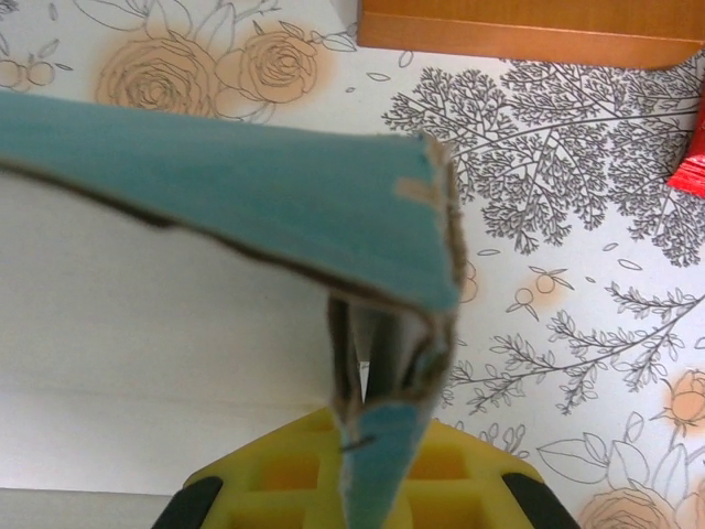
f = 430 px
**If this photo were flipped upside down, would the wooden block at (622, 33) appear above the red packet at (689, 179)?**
no

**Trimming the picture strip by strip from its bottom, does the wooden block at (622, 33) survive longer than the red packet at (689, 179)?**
yes

